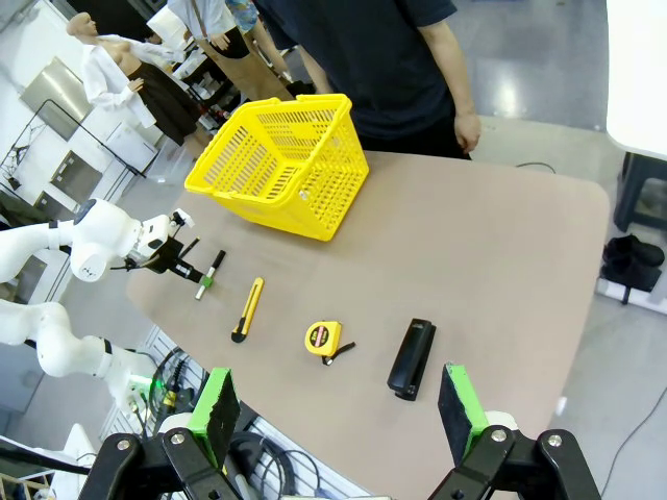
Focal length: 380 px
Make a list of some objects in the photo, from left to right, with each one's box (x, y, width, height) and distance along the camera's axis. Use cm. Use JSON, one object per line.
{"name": "mannequin", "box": [67, 12, 144, 146], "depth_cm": 184.2}
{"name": "mannequin", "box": [168, 0, 126, 100], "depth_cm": 165.1}
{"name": "yellow plastic basket", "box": [186, 94, 183, 147], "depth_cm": 92.5}
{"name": "yellow utility knife", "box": [231, 277, 33, 66], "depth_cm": 74.3}
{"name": "yellow tape measure", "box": [304, 321, 51, 45], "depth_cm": 63.4}
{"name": "black stapler", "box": [387, 319, 49, 82], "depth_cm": 50.3}
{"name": "black shoe", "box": [600, 256, 61, 36], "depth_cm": 107.8}
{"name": "black shoe", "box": [603, 234, 62, 33], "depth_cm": 103.5}

